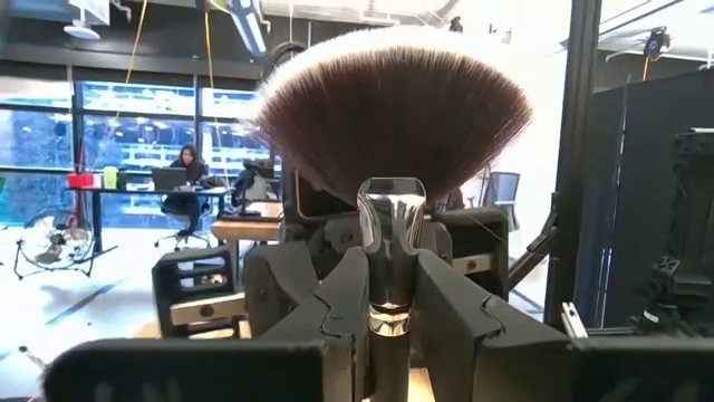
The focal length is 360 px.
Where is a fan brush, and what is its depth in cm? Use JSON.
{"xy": [393, 104], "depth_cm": 11.8}
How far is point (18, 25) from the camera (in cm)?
387.0
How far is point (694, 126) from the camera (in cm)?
187.0
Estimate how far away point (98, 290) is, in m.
2.97
